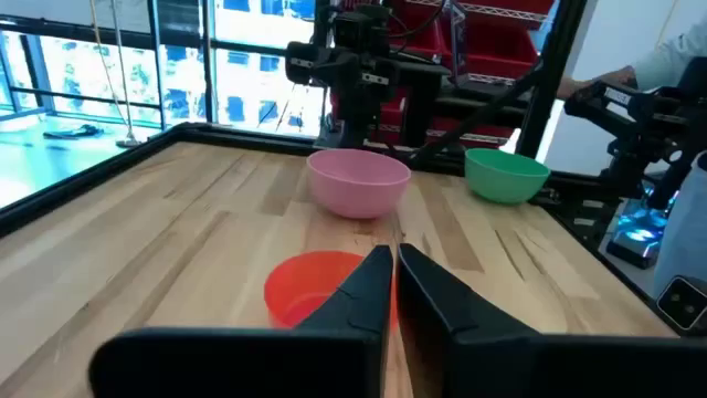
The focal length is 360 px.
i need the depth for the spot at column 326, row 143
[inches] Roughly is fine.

approx. 31 inches

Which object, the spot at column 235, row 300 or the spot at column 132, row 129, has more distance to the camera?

the spot at column 132, row 129

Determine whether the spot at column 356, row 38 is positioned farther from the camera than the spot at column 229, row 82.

no

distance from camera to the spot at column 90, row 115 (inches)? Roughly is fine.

approx. 120 inches

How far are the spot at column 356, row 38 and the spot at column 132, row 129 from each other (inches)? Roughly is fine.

approx. 119 inches

